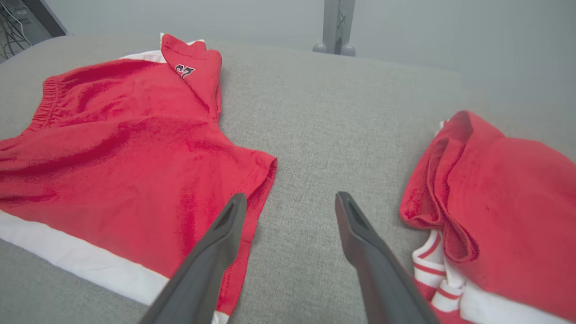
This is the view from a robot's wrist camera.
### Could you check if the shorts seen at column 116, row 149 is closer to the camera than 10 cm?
No

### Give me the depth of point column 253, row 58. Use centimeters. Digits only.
33.0

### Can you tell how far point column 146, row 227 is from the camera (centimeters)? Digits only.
17.6

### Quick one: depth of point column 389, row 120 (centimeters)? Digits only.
24.3

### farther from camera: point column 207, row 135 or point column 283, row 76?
point column 283, row 76

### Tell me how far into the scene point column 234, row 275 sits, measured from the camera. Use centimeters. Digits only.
16.2

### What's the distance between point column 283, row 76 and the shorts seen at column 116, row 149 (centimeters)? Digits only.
21.3

